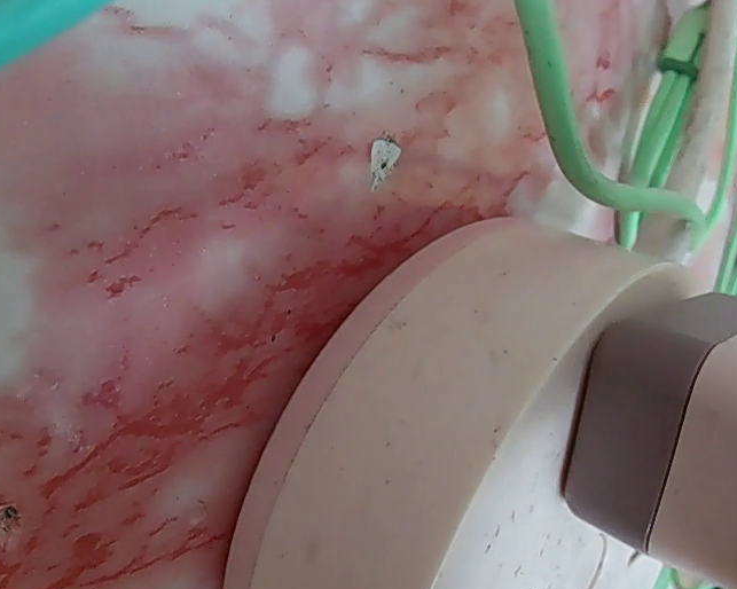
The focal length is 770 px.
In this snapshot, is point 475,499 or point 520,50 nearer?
point 475,499

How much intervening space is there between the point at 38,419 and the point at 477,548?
0.156ft

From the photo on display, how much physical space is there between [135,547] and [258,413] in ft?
0.072

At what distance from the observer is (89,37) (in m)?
0.064

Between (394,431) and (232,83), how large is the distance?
0.041 meters

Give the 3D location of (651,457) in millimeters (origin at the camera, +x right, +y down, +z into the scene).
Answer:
(33, 18, 84)

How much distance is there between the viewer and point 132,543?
0.263 ft

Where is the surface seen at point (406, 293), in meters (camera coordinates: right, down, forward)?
(0.005, 0.000, 0.096)

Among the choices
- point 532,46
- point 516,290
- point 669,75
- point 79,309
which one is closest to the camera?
point 79,309

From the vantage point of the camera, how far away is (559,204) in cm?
14.3

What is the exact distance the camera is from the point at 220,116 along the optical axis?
0.078 m

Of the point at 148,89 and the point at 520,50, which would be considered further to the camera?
the point at 520,50

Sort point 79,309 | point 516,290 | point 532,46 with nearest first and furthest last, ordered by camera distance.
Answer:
1. point 79,309
2. point 516,290
3. point 532,46

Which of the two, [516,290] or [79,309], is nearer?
[79,309]

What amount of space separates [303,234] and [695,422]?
0.164ft

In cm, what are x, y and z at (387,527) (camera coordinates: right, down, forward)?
(0.2, 2.4, 7.9)

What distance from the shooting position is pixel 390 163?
0.102 metres

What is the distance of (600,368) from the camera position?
0.089 metres

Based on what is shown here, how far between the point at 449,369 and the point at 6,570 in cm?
5.2

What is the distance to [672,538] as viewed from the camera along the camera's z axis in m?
0.083

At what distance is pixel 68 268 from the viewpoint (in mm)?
68

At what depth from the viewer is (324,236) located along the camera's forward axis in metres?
0.095

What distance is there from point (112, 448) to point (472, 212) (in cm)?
6.7
